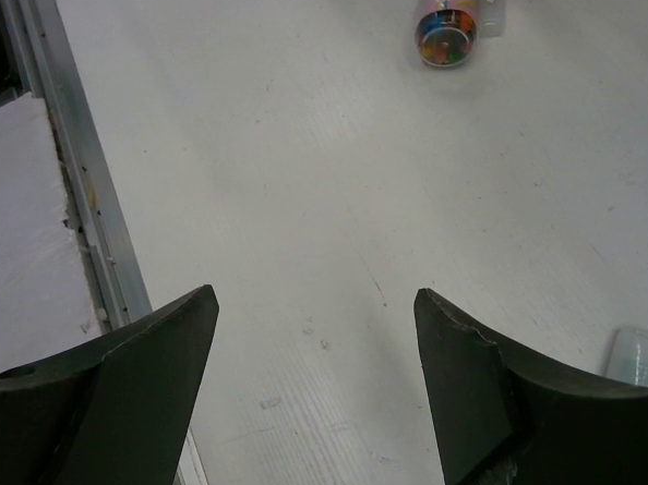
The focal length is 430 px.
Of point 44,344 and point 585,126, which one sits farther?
point 44,344

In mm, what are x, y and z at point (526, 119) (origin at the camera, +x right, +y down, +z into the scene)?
(145, -88, 303)

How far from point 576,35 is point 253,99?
0.256 metres

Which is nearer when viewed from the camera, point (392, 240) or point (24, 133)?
point (392, 240)

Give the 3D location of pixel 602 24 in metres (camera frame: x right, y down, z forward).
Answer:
(0.208, -0.163, 0.314)

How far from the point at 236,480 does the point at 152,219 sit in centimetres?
20.4

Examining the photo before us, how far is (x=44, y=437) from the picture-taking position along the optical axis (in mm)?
62

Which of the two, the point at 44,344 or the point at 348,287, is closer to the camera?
the point at 348,287

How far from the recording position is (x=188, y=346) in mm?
120

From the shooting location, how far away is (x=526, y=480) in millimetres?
67

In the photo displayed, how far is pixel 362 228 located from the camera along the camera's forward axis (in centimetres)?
30.4

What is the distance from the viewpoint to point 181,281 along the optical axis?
32.2cm

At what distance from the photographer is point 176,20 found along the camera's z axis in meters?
0.417

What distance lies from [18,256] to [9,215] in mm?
45

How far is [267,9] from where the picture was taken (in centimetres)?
39.5

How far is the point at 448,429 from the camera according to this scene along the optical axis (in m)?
0.108

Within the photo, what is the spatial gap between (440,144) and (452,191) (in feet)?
0.127

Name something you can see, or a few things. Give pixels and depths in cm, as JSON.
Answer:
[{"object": "metal rail", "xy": [83, 202], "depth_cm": 37.6}]
